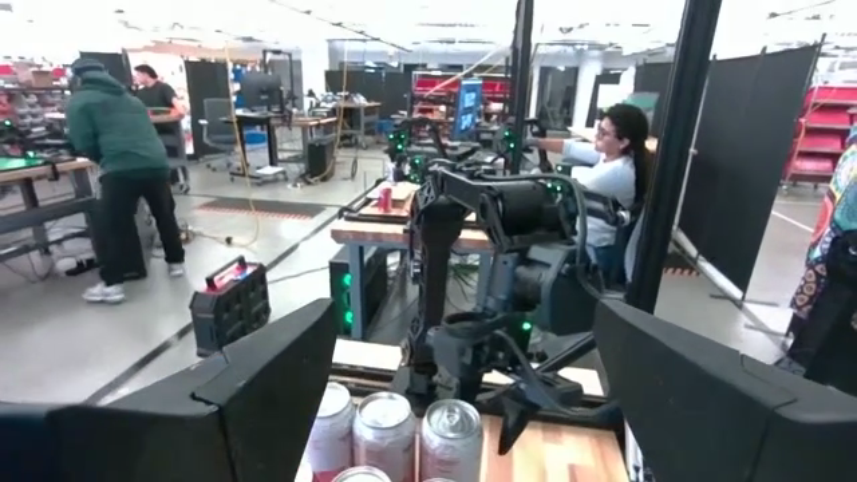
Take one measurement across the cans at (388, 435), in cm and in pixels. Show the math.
Real size ≈ 6.1 cm
Edges: (353, 434), (413, 437)
Size in the image = √((413 − 353)² + (437 − 434)²) = 60 px
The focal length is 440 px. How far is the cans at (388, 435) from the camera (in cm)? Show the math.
Depth = focal length × real size / size in the image = 440 × 6.1 / 60 = 44.7 cm
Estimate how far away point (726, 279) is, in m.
3.39
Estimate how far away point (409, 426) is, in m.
0.43
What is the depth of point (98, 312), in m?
2.83
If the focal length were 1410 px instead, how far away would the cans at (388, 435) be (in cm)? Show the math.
Depth = focal length × real size / size in the image = 1410 × 6.1 / 60 = 143.3 cm
